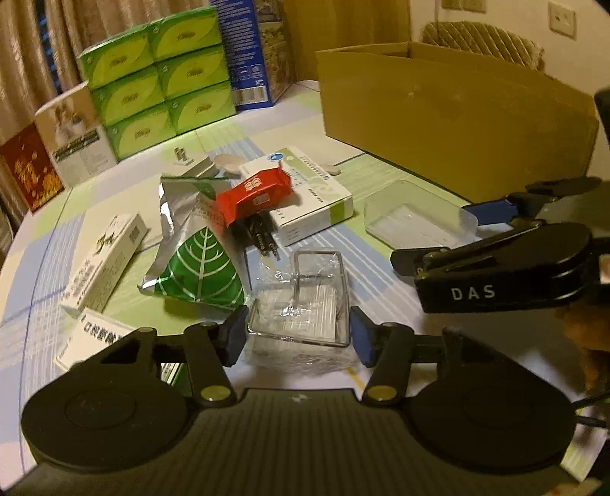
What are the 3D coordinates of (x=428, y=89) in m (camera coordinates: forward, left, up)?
(0.206, -0.113, 0.134)

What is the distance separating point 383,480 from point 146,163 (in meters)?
0.529

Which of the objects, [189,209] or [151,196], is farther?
[151,196]

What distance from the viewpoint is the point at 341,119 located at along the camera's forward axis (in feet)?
1.145

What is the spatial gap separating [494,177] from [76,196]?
24.51 inches

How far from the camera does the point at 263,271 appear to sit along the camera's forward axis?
217mm

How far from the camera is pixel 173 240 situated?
8.26 inches

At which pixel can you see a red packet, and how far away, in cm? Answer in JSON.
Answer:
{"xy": [254, 195], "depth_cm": 22.9}

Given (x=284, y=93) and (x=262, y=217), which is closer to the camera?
(x=262, y=217)

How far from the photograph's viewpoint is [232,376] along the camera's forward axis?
0.524ft

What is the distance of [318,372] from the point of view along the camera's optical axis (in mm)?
155

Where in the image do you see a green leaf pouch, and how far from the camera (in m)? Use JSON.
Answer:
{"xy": [198, 263], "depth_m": 0.195}

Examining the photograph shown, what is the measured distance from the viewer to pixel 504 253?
0.099m

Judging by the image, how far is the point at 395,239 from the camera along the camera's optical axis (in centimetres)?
23.3

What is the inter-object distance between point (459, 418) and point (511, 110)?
22.0 cm

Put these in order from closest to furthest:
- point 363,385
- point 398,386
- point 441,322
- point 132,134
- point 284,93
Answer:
point 398,386 < point 363,385 < point 441,322 < point 132,134 < point 284,93

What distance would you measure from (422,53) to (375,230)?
0.363m

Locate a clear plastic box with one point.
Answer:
(300, 306)

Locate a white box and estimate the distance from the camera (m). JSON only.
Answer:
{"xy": [313, 203], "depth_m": 0.243}

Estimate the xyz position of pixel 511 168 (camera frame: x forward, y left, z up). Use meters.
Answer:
(0.184, -0.178, 0.063)

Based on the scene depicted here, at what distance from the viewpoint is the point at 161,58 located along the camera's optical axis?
0.397 m
